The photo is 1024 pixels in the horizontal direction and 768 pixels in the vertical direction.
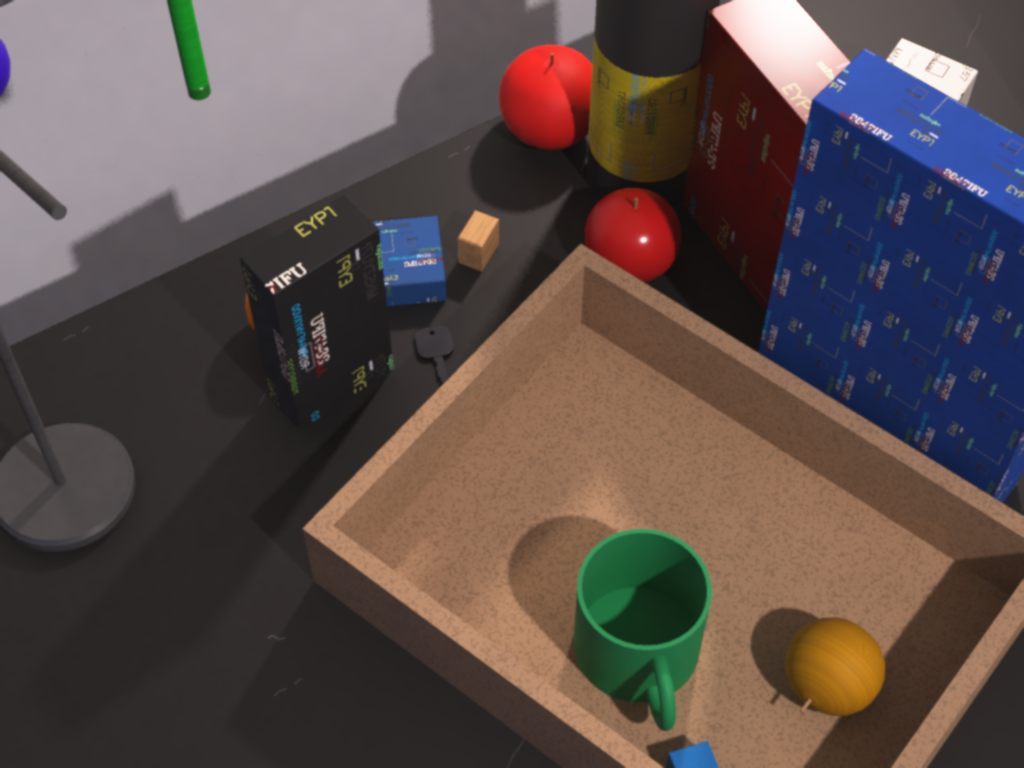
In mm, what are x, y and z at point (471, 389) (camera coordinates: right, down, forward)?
(-28, 4, 1188)

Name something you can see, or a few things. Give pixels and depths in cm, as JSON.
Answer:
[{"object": "mug", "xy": [641, 609], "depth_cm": 116.0}, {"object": "block", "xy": [478, 240], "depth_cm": 130.2}]

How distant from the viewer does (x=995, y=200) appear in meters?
0.968

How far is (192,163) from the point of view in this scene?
1.510m

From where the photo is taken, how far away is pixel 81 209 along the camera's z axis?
147.5 cm

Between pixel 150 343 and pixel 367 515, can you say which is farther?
pixel 150 343

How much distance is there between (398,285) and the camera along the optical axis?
128.8cm

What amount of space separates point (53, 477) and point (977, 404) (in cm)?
62.8

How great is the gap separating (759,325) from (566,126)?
219 millimetres

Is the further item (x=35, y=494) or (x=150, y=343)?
(x=150, y=343)

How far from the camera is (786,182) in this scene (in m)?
1.187

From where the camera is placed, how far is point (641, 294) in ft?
4.008

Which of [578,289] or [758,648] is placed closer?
[758,648]

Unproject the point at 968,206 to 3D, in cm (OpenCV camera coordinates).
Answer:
(26.1, -10.1, 98.0)

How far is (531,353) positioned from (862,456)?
0.248m

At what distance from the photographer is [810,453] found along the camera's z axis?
121.2 cm

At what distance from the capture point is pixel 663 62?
121.5 cm

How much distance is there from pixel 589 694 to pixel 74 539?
37.0 centimetres
